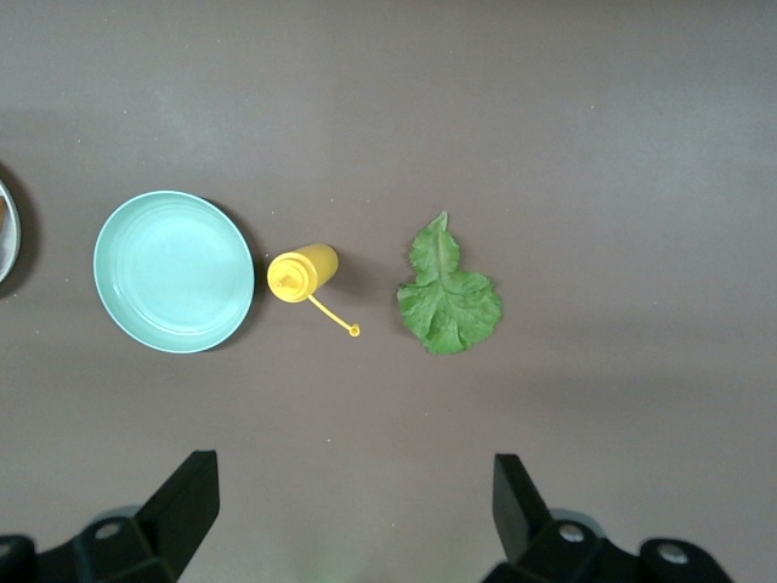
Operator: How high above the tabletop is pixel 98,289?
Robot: 27 mm
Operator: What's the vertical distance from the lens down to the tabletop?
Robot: 571 mm
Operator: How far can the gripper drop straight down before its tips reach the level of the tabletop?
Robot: 422 mm
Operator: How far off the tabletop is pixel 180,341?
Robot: 18 mm
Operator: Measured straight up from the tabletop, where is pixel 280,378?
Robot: 0 mm
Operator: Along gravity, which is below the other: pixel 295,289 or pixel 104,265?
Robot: pixel 104,265
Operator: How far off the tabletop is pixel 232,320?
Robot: 19 mm
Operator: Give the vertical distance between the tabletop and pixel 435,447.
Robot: 0 mm
